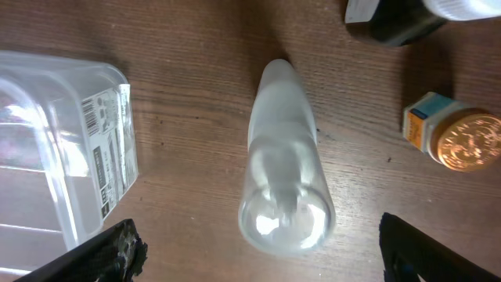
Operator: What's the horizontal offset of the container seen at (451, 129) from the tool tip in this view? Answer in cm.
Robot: right 12.4
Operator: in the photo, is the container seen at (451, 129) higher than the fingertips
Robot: yes
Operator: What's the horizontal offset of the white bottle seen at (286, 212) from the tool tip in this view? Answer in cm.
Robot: right 1.3
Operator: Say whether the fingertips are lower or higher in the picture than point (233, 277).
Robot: higher
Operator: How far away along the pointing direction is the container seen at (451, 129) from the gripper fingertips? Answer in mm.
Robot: 71
